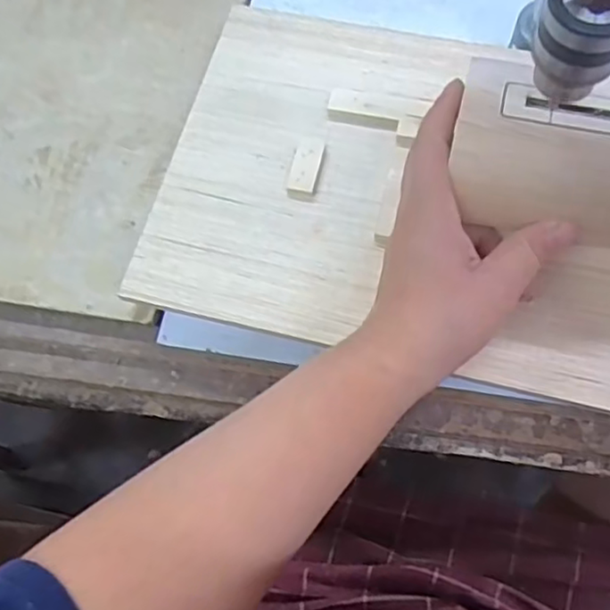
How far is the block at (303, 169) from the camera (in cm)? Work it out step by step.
Edge pixels: (313, 138), (298, 192)
Physical size ≈ 3.3 cm
Apparent size = sqrt((313 - 298)^2 + (192 - 138)^2) = 56 px
Focal length ≈ 640 px
Depth = focal length * physical size / apparent size = 640 * 3.3 / 56 = 37.7 cm
